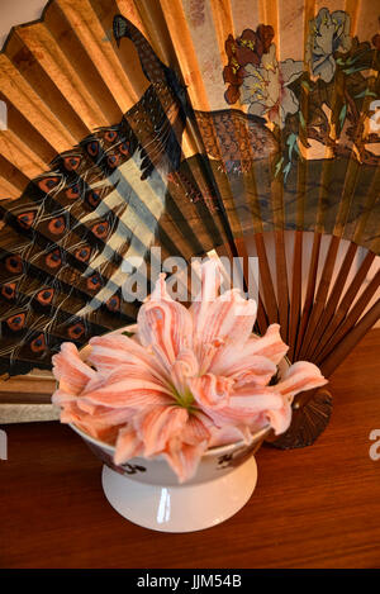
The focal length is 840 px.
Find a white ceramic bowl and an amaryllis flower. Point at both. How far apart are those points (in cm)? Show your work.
White ceramic bowl: pixel (172, 497), depth ≈ 55.0 cm
Amaryllis flower: pixel (180, 378), depth ≈ 51.8 cm
Offset in the image plane ≈ 8.1 cm
Depth offset = 55.0 − 51.8 = 3.2 cm
Distance = √(offset in the image plane² + depth offset²) = √(8.1² + 3.2²) = 8.7 cm
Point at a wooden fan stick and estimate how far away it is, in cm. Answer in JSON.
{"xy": [295, 293], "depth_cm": 68.3}
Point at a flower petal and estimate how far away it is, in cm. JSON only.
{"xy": [127, 393], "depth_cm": 51.5}
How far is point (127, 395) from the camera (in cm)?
51.5
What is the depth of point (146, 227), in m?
0.67
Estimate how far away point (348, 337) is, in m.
0.63
